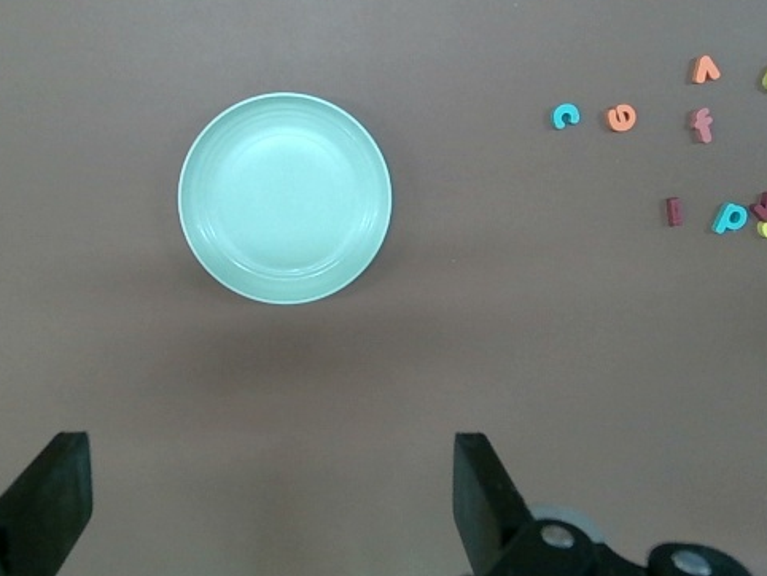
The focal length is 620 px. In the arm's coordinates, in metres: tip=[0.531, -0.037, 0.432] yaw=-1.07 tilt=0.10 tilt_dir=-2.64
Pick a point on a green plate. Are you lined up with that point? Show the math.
Green plate: pixel (284, 177)
Going straight down, the gripper lands at: (301, 193)
Gap right in the picture ~ -0.016 m
Gap up in the picture ~ 0.016 m
Picture right, in the arm's axes = (cos(yaw), sin(yaw)) = (cos(-1.07), sin(-1.07)) = (0.480, -0.877)
Picture up, in the arm's axes = (-sin(yaw), cos(yaw)) = (0.877, 0.480)
Move = gap right * picture right + gap up * picture up = -0.016 * (0.480, -0.877) + 0.016 * (0.877, 0.480) = (0.006, 0.022) m
New position = tip + move = (0.531, -0.037) + (0.006, 0.022) = (0.537, -0.015) m
Length of the move = sqrt(0.006**2 + 0.022**2) = 0.023 m
Lined up (within 0.02 m)? 0.023 >= 0.02, so no
